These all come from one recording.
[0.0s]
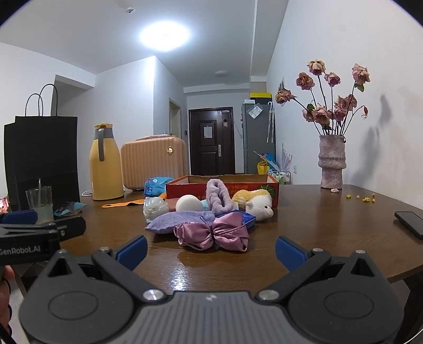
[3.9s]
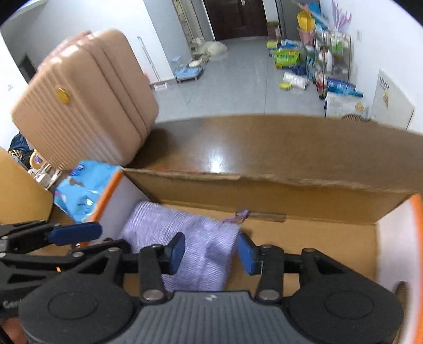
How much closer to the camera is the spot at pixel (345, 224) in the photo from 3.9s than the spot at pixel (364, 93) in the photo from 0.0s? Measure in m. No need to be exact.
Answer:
0.5
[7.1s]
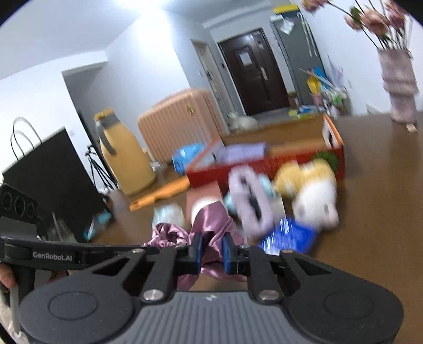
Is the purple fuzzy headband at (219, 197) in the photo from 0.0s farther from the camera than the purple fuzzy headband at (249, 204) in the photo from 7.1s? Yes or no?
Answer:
Yes
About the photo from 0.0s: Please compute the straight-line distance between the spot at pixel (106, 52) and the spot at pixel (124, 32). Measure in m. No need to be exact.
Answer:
0.6
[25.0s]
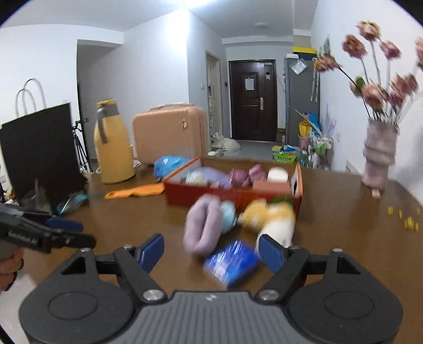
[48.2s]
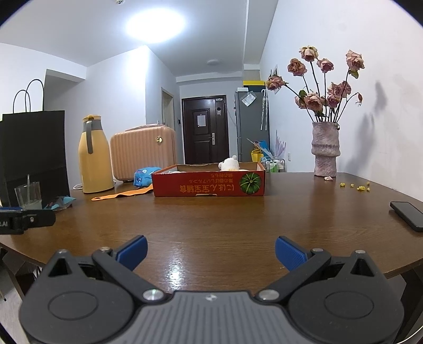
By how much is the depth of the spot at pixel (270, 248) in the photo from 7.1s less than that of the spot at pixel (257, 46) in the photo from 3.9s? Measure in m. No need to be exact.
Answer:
2.4
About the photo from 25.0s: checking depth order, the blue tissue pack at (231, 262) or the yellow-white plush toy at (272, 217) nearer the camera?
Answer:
blue tissue pack
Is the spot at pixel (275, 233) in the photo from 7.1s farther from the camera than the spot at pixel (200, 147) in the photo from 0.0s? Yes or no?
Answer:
No
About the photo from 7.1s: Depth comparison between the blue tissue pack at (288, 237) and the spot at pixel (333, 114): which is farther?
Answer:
spot at pixel (333, 114)
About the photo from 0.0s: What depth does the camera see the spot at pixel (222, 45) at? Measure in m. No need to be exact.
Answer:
2.6
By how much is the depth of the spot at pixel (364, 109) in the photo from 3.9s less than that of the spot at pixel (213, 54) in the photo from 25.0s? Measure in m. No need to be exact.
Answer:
2.4
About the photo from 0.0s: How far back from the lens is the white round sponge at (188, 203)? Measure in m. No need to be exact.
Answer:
0.4
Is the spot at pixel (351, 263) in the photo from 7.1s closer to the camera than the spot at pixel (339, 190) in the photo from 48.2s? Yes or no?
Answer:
Yes
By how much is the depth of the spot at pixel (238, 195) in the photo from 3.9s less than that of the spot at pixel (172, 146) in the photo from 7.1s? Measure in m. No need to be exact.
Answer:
0.5
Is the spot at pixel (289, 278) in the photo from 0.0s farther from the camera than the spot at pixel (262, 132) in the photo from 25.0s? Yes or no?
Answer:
No
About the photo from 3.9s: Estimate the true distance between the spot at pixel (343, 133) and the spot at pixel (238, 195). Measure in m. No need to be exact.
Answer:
0.2
